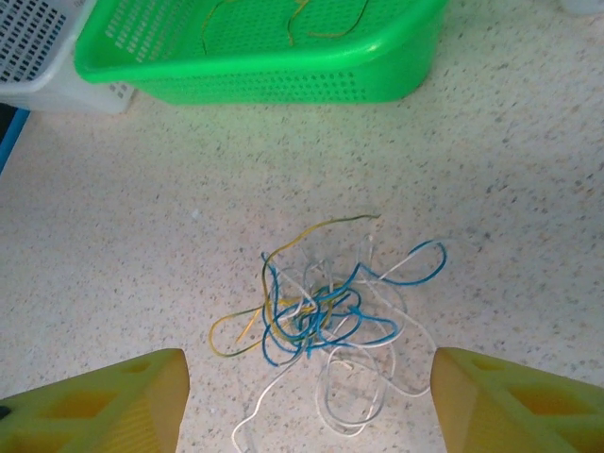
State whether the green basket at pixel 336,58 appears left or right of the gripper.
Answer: Right.
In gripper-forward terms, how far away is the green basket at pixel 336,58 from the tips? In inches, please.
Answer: 6.4 in ahead.
